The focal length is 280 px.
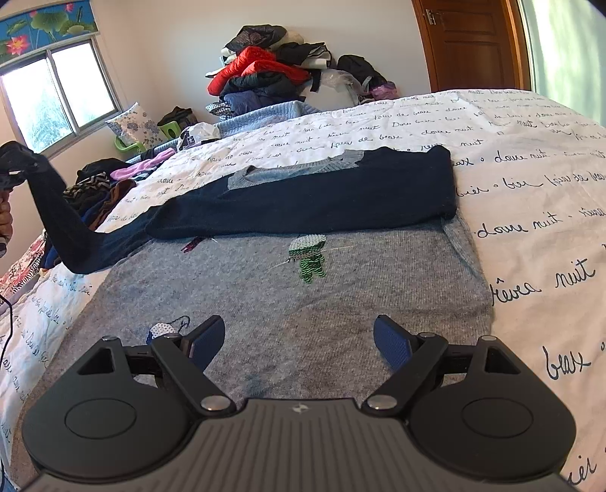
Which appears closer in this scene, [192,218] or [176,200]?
[192,218]

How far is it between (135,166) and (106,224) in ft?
2.287

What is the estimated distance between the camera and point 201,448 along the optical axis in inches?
1.60

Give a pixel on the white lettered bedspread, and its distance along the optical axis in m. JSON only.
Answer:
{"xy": [530, 197], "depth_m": 0.210}

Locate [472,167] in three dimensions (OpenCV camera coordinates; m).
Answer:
(0.202, -0.099, 0.279)

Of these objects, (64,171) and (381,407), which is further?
(64,171)

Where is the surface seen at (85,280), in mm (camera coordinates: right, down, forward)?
(-349, 46, 363)

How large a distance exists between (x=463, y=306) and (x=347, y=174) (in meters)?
0.222

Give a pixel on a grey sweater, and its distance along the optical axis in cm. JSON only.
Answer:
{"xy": [288, 303], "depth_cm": 20.7}

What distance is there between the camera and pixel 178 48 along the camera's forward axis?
2089 mm

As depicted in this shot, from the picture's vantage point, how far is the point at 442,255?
7.71 inches

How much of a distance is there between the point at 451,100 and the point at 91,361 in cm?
72.0

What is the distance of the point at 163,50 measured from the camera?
2109 mm

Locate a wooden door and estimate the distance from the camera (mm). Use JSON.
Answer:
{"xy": [474, 42], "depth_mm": 1537}

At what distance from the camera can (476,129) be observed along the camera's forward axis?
36.0 cm

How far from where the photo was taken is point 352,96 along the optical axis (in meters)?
1.788

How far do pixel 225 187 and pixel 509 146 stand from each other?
0.421m

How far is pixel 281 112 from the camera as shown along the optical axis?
97.9cm

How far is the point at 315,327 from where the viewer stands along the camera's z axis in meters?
0.184

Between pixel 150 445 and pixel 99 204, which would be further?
pixel 99 204
